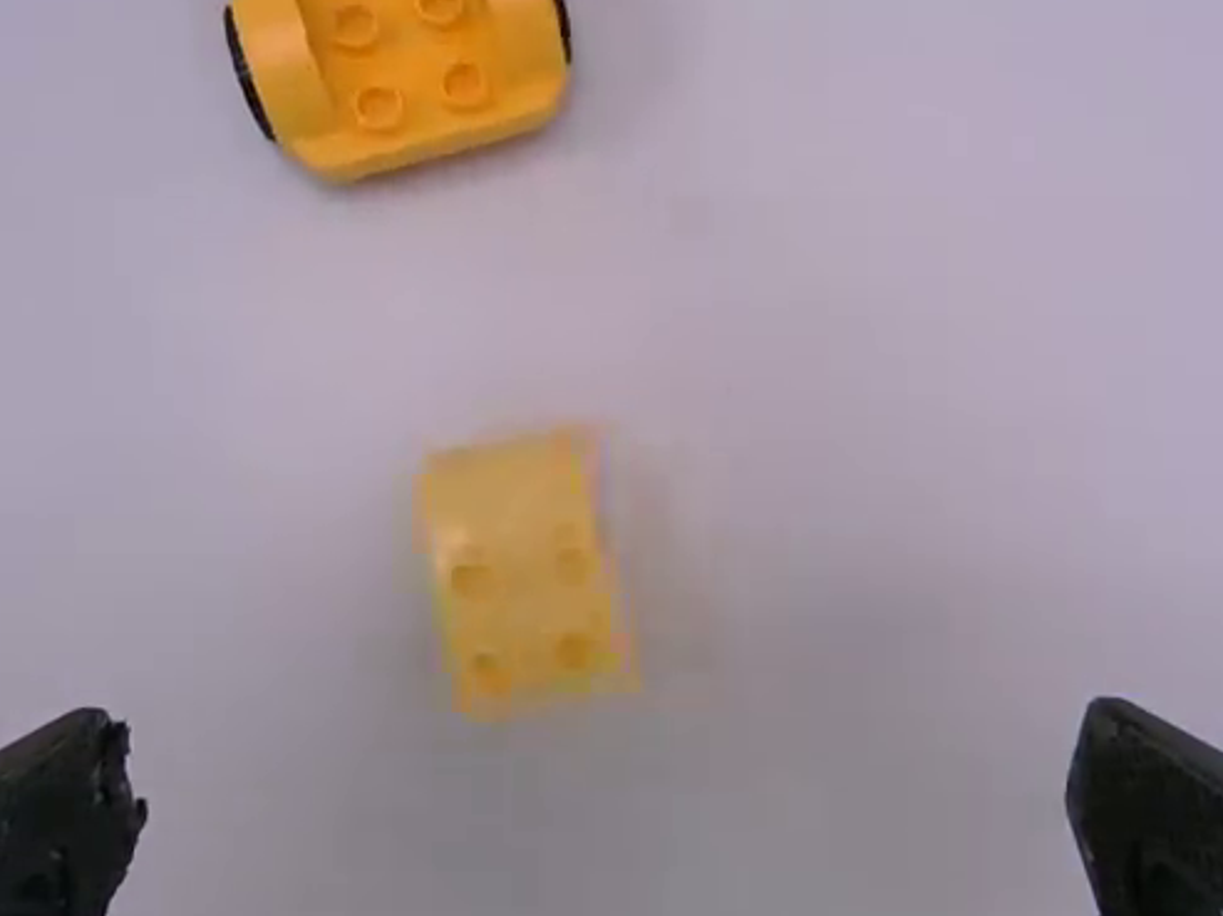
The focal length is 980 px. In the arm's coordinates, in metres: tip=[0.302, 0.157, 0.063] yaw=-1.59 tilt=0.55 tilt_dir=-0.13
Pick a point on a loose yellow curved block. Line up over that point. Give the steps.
Loose yellow curved block: at (522, 572)
Spot straight below the gripper: (573, 646)
Gap right in the image ≈ -0.008 m
Gap up in the image ≈ 0.013 m
Image right, in the arm's axes = (cos(yaw), sin(yaw)) = (cos(-1.59), sin(-1.59)) = (-0.019, -1.000)
Image up, in the arm's axes = (-sin(yaw), cos(yaw)) = (1.000, -0.019)
Move = gap right * image right + gap up * image up = -0.008 * (-0.019, -1.000) + 0.013 * (1.000, -0.019) = (0.013, 0.008) m
New position = tip + move = (0.302, 0.157) + (0.013, 0.008) = (0.315, 0.165) m
Length of the move = sqrt(0.013^2 + 0.008^2) = 0.015 m
Lined up before the move (within 0.02 m)? 0.015 < 0.02, so yes
